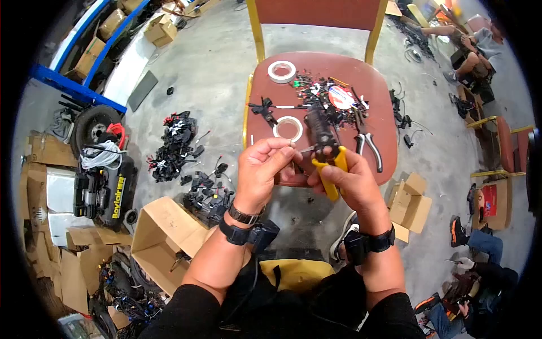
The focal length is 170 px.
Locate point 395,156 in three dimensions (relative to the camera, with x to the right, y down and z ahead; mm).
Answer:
(300, -41, 358)

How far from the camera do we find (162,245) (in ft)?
2.533

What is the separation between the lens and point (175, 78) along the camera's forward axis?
0.963 m

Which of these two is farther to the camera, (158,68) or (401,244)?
(158,68)

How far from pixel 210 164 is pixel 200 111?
33.5 centimetres

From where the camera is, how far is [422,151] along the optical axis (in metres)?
0.761

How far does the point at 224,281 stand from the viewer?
285mm

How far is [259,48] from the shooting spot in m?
0.451

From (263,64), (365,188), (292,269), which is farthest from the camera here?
(292,269)

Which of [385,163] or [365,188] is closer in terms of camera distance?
[365,188]

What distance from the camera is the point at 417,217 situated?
2.116ft

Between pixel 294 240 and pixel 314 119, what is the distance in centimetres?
61.7

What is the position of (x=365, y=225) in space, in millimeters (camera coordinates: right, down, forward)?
(161, 96, 273)

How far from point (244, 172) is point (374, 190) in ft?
0.684

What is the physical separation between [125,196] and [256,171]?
3.752 ft

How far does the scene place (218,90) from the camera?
35.84 inches

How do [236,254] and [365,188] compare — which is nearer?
[365,188]

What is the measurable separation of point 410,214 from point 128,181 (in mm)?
1703

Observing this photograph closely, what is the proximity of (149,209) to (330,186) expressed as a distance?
0.717 meters

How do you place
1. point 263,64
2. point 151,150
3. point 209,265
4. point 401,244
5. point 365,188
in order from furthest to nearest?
1. point 151,150
2. point 401,244
3. point 263,64
4. point 209,265
5. point 365,188

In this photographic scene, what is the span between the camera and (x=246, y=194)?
26.3 cm

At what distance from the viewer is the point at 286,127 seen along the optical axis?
0.384 m

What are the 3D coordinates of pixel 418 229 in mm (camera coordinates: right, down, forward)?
(728, 288, 620)
